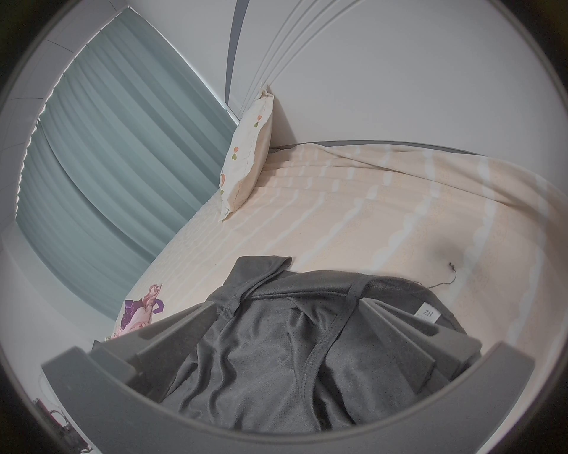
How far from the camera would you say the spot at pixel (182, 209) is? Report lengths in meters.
1.304 m
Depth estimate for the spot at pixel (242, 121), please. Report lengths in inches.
17.6 in
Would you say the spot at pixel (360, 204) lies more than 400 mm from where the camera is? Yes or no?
No
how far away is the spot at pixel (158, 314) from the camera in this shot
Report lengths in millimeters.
366 mm
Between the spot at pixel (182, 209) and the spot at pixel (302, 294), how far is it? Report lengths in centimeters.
153.6 cm
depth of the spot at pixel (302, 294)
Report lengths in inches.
6.0 in
